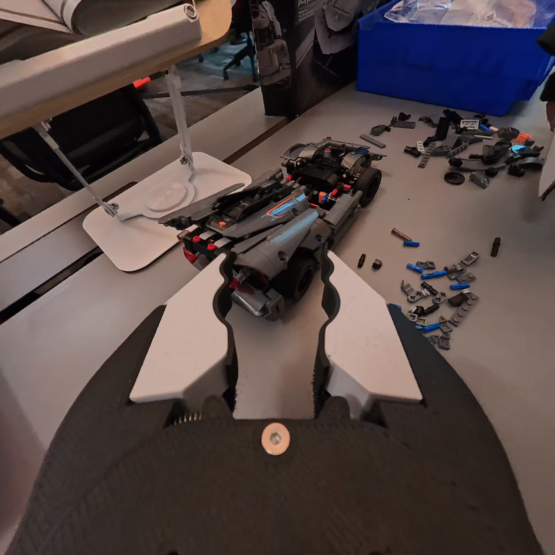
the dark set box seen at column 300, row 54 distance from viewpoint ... 38.3 centimeters
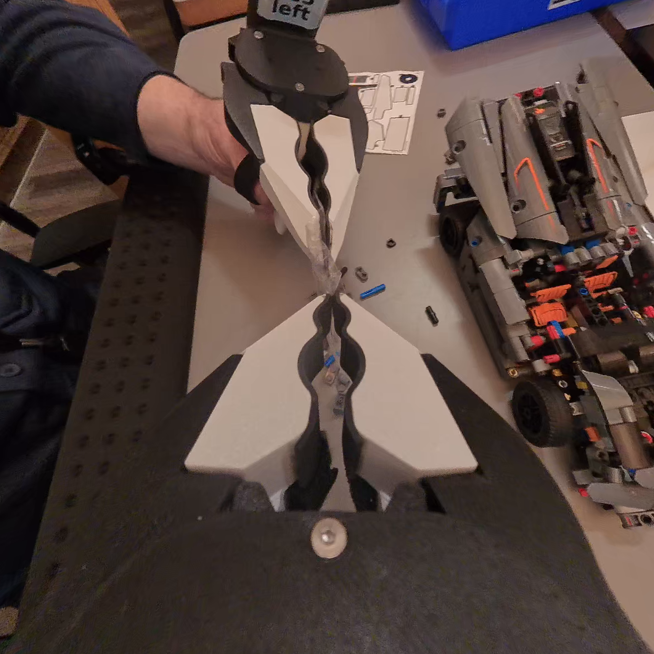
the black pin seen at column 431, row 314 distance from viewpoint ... 25.9 centimeters
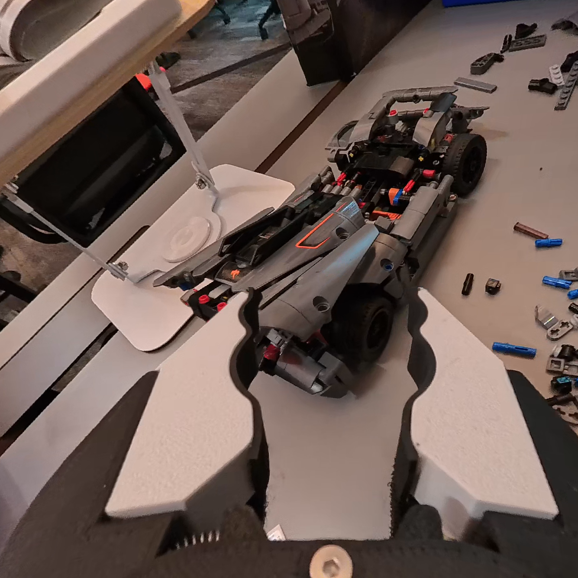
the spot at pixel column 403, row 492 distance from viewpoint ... 17.0 centimeters
